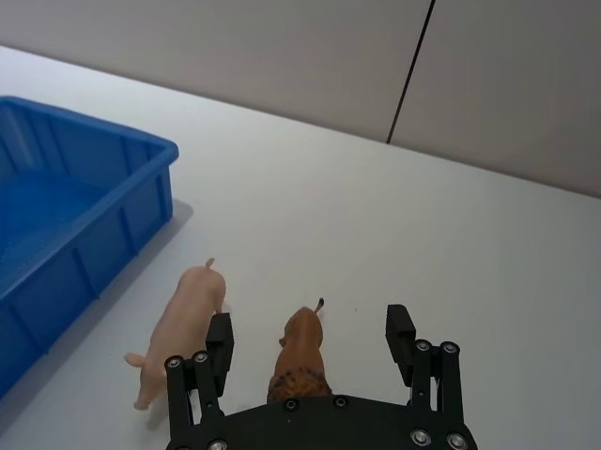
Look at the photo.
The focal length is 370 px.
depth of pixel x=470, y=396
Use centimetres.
25.1 cm.

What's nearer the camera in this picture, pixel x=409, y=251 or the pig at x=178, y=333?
The pig at x=178, y=333.

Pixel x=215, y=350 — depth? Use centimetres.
15.2 cm.

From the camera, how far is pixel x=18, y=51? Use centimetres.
58.0 cm.

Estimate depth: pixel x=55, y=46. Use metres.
0.566 m.

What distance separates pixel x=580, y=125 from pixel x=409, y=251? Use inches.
10.9 in.

